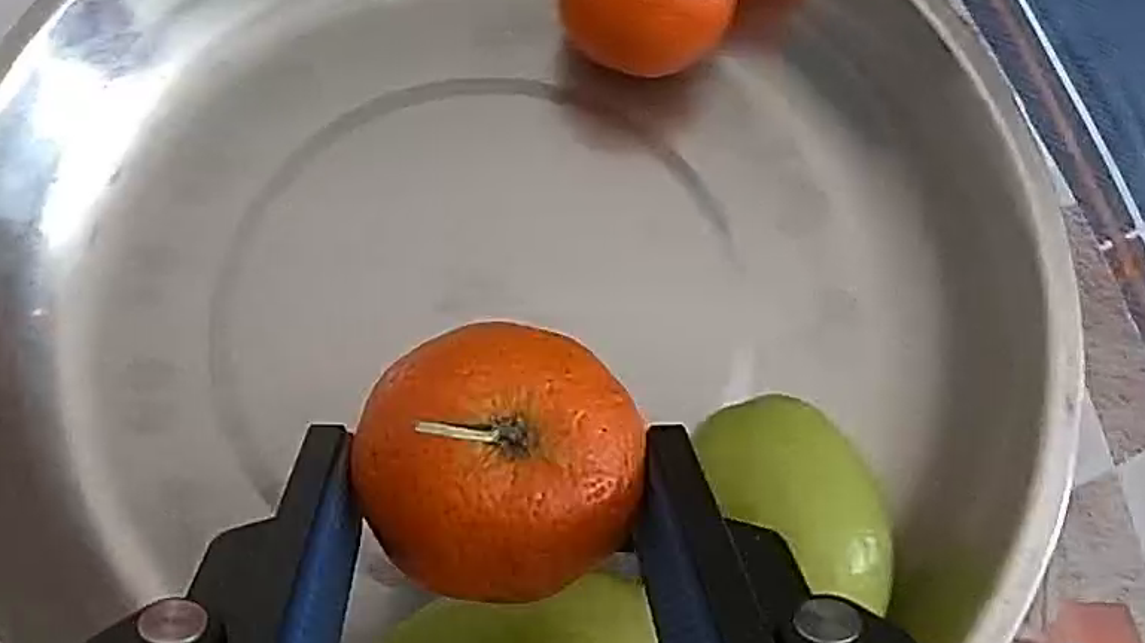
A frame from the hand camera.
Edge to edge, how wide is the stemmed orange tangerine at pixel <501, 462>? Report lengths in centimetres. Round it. About 4 centimetres, judging by the image.
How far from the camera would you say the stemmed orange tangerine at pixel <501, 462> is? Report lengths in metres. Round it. The camera is 0.10 metres from the stemmed orange tangerine at pixel <501, 462>.
